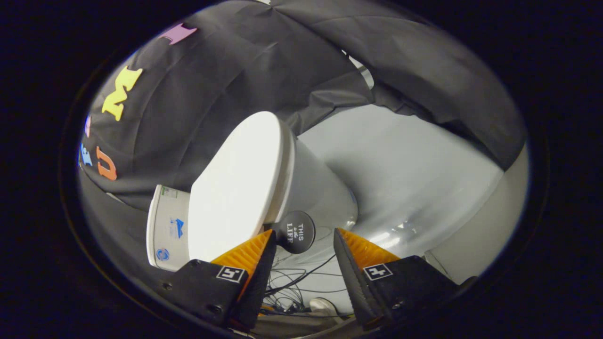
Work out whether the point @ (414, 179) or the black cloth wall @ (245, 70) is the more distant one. the black cloth wall
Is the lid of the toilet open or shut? The toilet lid is shut.
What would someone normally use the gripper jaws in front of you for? They are normally used for grasping and holding objects.
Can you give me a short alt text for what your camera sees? Gripper near a white toilet, with dark cloth behind
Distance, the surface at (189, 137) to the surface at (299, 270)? approx. 995 mm
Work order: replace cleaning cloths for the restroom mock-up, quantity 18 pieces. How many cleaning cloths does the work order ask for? The work order asks for 18 pieces.
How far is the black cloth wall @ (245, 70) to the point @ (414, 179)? approx. 949 mm
